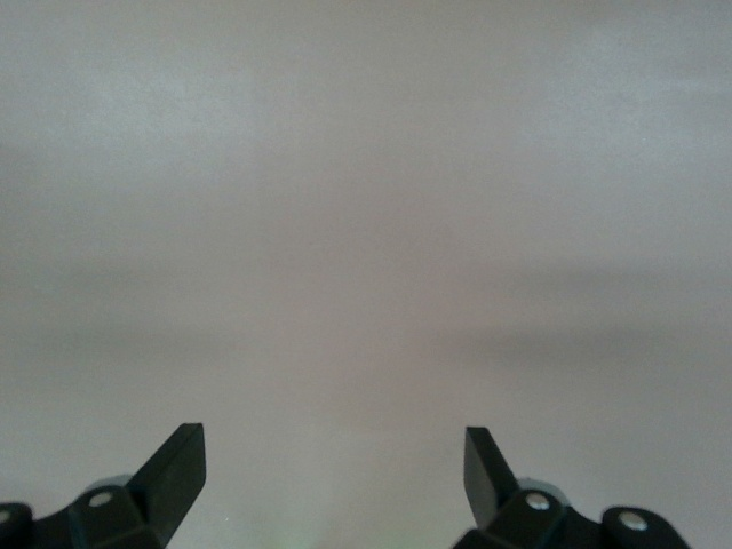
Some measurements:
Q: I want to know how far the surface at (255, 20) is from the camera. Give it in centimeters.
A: 47 cm.
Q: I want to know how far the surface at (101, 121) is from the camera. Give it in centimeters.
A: 50 cm.
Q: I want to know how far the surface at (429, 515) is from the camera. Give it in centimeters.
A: 60 cm.
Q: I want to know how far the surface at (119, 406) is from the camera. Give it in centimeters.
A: 58 cm.
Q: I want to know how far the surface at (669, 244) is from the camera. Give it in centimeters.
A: 51 cm.
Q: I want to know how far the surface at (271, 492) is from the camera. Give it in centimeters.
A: 60 cm.
